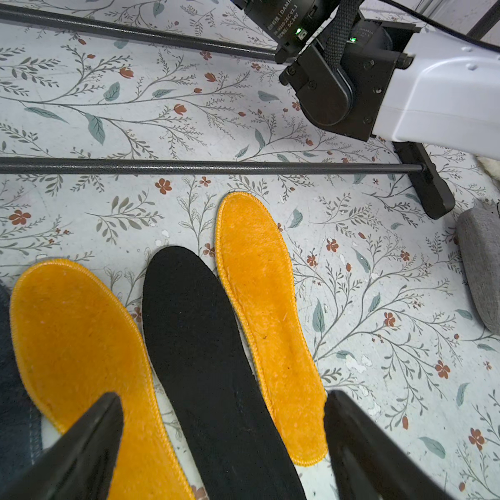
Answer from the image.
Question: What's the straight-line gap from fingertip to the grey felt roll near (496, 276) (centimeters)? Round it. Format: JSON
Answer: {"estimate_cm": 39}

